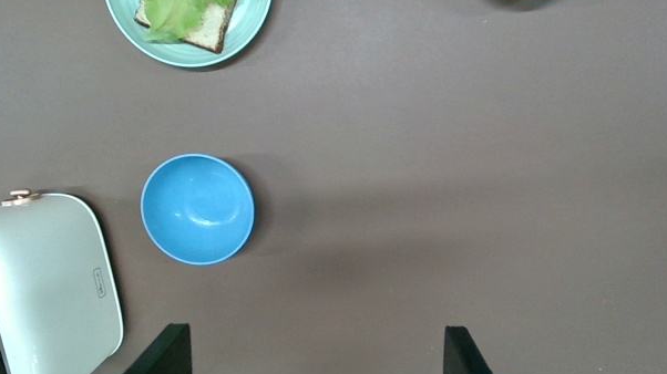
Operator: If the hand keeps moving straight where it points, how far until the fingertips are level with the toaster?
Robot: About 11.2 inches.
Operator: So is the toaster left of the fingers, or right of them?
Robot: Left.
